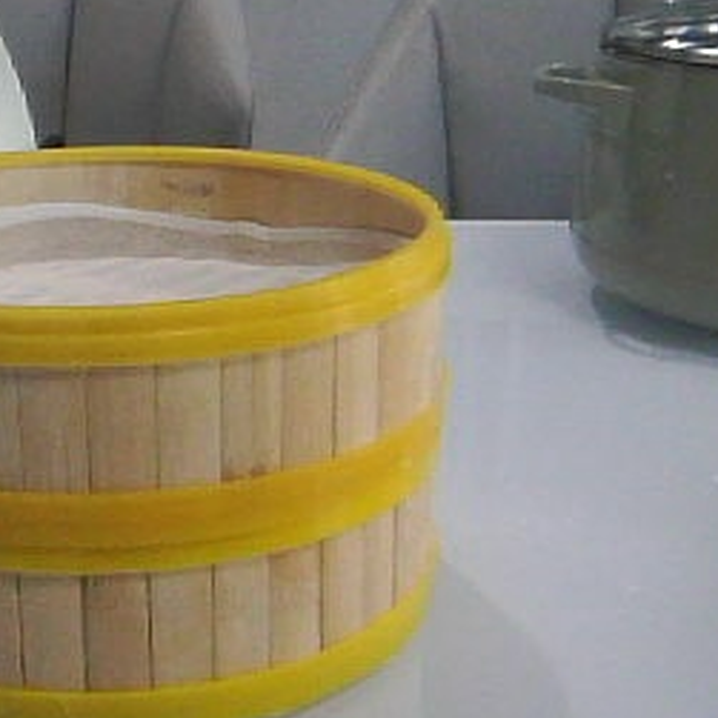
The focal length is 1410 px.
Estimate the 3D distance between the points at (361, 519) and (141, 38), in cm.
123.2
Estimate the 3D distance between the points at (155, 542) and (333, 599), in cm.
6.2
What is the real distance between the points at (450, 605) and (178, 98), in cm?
111.0
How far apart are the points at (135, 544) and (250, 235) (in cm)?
20.6
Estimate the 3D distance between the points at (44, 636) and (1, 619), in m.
0.013
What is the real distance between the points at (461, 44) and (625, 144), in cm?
42.3
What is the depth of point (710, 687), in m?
0.433
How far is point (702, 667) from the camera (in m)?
0.442
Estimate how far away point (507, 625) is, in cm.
46.7
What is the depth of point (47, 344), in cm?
35.8
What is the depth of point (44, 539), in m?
0.377
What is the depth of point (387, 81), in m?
1.066
